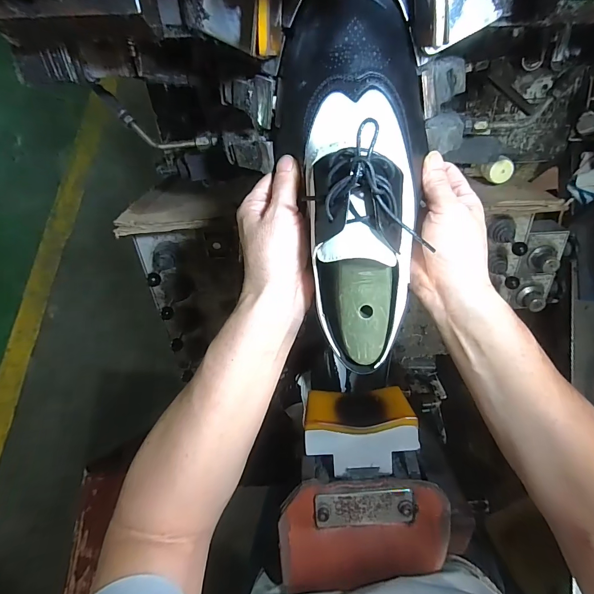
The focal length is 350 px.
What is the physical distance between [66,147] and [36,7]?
1921mm

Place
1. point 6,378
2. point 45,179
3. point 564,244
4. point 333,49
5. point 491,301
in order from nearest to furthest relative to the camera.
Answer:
point 333,49
point 491,301
point 564,244
point 6,378
point 45,179

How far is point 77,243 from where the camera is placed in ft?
5.372

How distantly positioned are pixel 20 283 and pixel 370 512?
209.1 centimetres

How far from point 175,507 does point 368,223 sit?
0.846 ft

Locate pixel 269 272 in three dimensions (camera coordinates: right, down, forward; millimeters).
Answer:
(-18, -21, 260)

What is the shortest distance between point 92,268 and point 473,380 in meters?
1.711

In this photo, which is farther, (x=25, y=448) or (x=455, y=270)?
(x=25, y=448)

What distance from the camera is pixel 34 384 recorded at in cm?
163.0

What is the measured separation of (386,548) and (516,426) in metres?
0.156

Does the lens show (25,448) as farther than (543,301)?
Yes

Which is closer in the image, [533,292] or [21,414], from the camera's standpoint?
[533,292]

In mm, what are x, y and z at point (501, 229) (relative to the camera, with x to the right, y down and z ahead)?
(333, -111, 526)

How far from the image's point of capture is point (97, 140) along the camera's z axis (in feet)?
5.149

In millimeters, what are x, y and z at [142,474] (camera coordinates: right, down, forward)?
(-118, 135, 298)

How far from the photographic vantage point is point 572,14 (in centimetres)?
19.9

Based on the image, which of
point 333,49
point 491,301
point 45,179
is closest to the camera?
point 333,49

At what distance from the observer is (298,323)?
28.9 centimetres

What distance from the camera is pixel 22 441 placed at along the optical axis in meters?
1.644

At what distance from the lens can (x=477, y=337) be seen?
0.268 m

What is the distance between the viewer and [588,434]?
0.845 ft

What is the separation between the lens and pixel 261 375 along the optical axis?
0.960ft

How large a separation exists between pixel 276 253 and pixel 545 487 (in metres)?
0.286
